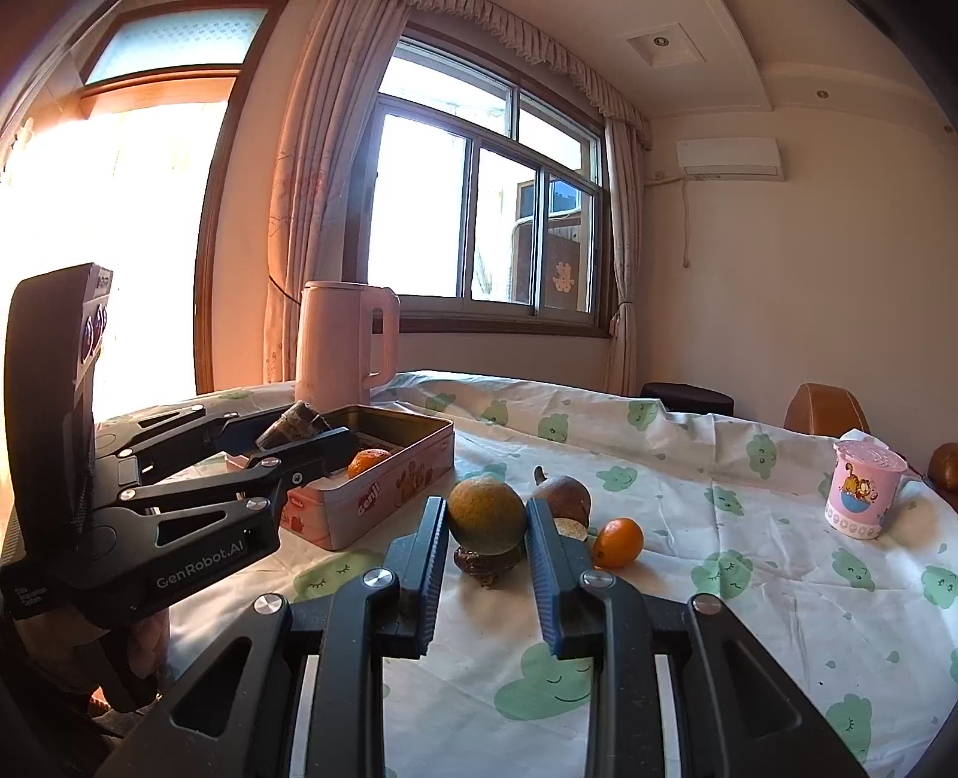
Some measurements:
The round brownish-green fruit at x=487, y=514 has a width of 2.3 cm.
